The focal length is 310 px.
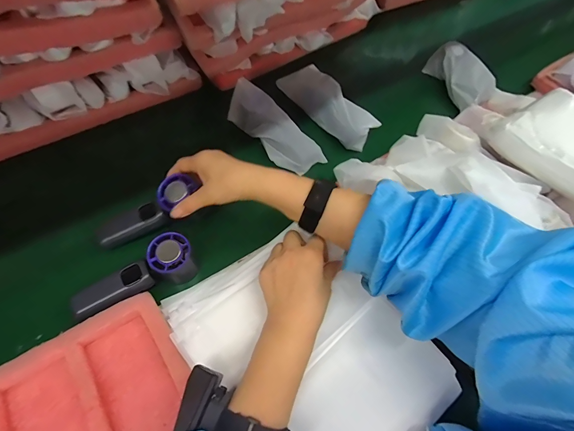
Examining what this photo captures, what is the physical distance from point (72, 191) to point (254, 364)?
568 millimetres

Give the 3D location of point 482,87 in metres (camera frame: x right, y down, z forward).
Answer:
(0.380, -0.248, 0.607)

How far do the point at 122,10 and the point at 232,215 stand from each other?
35.2cm

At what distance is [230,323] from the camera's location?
35.0 cm

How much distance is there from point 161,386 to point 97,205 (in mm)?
480

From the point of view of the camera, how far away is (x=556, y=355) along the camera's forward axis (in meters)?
0.212

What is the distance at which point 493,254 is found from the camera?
0.277 metres

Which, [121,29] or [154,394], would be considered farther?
[121,29]

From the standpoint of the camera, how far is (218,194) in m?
0.366

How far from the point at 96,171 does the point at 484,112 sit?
2.465 feet

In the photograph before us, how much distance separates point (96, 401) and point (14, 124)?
45.2cm

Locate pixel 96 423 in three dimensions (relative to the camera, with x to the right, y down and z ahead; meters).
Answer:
(-0.190, 0.207, 0.304)

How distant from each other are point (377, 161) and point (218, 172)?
255mm

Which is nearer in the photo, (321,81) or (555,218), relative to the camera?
(555,218)

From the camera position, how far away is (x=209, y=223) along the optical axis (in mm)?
570

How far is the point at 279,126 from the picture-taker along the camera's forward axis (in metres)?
0.513

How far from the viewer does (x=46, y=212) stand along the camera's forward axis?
2.008 ft

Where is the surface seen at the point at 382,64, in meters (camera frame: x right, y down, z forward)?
(0.295, -0.469, 0.964)

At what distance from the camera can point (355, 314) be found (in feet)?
1.224

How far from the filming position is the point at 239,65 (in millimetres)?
602

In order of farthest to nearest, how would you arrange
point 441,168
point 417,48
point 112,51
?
point 417,48, point 112,51, point 441,168

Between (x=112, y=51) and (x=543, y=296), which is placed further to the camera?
(x=112, y=51)

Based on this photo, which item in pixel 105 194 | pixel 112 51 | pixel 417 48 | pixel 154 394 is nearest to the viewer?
pixel 154 394
